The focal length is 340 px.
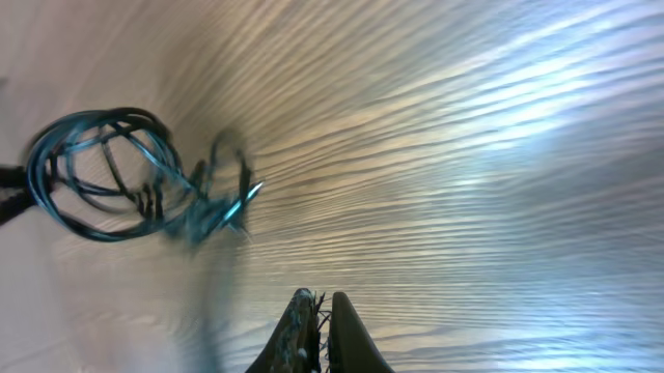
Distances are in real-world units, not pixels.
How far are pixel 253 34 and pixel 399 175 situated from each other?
175 mm

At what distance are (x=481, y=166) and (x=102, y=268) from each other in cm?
64.9

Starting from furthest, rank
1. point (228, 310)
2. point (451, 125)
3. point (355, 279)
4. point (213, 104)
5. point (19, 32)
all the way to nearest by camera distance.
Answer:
point (19, 32), point (228, 310), point (213, 104), point (355, 279), point (451, 125)

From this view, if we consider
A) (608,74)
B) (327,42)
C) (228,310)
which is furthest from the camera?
(228,310)

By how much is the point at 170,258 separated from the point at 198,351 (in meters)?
0.127

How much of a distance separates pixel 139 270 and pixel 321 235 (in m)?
0.365

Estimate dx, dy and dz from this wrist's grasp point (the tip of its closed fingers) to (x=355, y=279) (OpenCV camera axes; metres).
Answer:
(0.021, 0.040, 0.172)

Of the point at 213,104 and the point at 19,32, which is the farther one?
the point at 19,32

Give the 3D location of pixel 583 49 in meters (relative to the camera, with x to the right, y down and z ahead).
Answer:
(0.123, -0.066, 0.161)

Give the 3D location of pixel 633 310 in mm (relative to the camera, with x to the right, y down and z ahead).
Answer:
(153, 63, 167)

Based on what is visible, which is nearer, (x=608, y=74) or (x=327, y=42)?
(x=608, y=74)

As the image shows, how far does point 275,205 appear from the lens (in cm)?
30.5

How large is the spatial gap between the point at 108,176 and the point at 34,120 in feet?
1.092

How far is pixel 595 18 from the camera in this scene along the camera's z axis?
0.157m

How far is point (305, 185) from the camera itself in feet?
0.919

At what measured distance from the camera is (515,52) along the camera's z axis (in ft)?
0.584

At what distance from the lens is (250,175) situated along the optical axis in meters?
0.317

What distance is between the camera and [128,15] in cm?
39.9

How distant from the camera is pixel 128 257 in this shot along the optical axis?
20.28 inches

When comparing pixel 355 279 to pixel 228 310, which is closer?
pixel 355 279

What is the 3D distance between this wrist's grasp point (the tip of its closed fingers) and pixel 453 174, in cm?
14.3

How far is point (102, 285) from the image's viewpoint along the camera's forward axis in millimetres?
608

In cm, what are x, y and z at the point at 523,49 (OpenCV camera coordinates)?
(10.2, -7.2, 17.6)

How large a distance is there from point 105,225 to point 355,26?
1.728 feet

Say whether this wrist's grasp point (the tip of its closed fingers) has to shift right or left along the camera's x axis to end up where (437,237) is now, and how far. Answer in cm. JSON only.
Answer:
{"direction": "right", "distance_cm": 7.1}

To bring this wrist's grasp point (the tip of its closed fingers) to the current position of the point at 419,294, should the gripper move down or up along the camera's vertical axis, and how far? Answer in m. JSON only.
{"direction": "down", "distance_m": 0.042}

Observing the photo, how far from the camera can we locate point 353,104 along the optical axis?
9.46 inches
